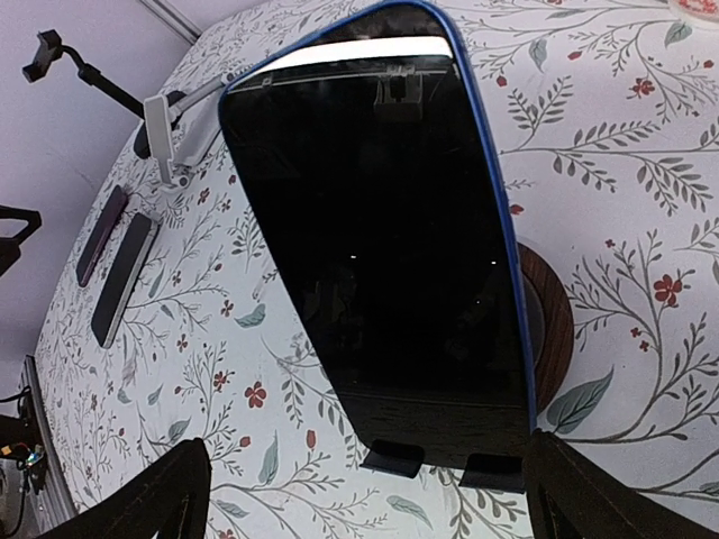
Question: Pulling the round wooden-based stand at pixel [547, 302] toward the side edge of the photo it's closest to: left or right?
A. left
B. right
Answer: B.

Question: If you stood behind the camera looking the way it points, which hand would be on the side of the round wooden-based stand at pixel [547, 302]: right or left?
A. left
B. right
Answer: B.

